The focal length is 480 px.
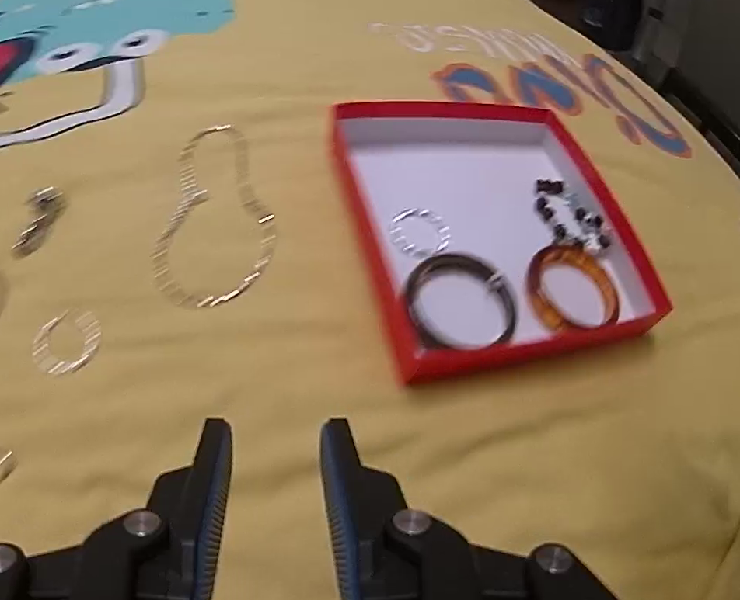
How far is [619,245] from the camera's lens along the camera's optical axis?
1.092 ft

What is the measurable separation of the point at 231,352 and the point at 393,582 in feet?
0.67

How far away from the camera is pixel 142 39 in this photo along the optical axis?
45.2 centimetres

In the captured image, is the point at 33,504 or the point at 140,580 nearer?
the point at 140,580

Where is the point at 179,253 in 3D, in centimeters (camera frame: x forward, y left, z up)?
(28.9, 12.1, 3.1)

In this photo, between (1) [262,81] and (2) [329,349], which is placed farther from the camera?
(1) [262,81]

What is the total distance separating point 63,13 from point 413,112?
23.37 inches

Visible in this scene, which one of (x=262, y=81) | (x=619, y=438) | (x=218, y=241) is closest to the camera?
(x=619, y=438)

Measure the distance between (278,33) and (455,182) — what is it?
29.6 centimetres

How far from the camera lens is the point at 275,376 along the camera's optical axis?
253mm

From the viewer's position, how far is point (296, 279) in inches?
11.42

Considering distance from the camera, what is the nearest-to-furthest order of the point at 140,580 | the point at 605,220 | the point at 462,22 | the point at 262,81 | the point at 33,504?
the point at 140,580, the point at 33,504, the point at 605,220, the point at 262,81, the point at 462,22

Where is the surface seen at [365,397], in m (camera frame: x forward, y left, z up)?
(0.253, 0.002, -0.052)

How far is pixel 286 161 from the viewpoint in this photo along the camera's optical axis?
1.139 feet

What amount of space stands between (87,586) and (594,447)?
0.881 feet

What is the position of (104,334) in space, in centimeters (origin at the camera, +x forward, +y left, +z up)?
(25.1, 15.6, -2.0)

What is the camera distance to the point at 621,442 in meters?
0.26

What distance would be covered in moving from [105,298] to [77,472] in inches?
4.39

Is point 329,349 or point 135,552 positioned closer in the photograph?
point 135,552

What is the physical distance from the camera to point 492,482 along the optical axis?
23.3 centimetres

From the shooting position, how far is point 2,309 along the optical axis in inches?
9.71

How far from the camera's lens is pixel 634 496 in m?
0.23

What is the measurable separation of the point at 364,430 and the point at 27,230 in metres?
0.28
